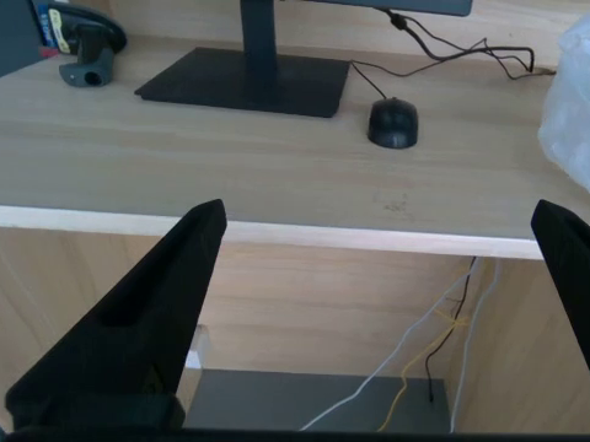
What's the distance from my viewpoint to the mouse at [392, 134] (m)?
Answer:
~0.413 metres
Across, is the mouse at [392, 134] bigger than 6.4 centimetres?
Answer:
No
